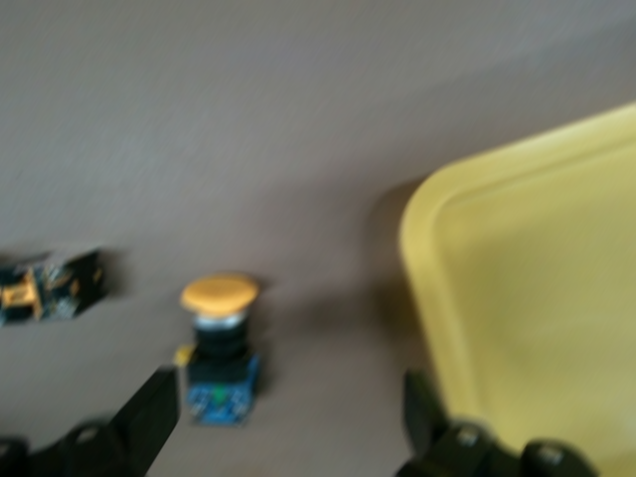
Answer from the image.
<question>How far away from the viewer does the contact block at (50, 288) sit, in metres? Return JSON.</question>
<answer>{"estimate_m": 0.188}</answer>
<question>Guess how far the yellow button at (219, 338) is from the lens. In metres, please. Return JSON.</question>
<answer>{"estimate_m": 0.200}</answer>
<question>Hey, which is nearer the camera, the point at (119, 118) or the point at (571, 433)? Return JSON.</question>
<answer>{"estimate": "point at (119, 118)"}</answer>
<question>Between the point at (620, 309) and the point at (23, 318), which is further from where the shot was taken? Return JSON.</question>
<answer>{"estimate": "point at (620, 309)"}</answer>
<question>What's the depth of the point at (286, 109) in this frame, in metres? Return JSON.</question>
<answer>{"estimate_m": 0.209}</answer>
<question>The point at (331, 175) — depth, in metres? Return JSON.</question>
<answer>{"estimate_m": 0.215}</answer>
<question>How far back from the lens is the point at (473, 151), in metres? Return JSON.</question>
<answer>{"estimate_m": 0.212}</answer>
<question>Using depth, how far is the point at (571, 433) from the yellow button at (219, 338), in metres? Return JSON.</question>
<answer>{"estimate_m": 0.229}</answer>
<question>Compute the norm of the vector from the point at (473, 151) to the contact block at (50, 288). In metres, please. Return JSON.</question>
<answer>{"estimate_m": 0.231}</answer>
